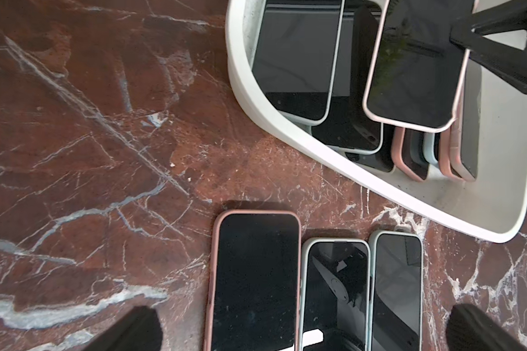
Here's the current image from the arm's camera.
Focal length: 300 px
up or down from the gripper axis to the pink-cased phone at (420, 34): up
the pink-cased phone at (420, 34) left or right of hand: right
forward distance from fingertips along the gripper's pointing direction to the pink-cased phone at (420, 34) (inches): 7.9
